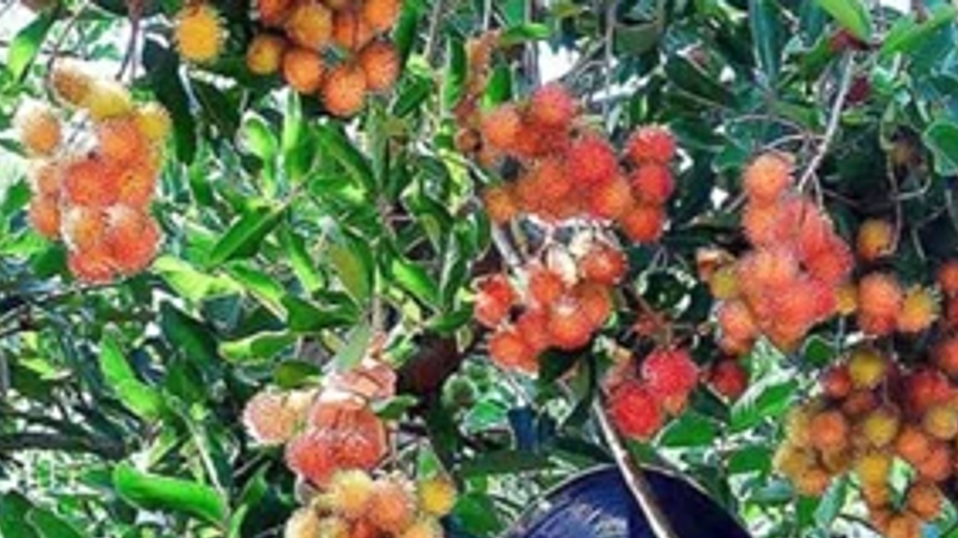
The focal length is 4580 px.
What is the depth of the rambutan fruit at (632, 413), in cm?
442.5
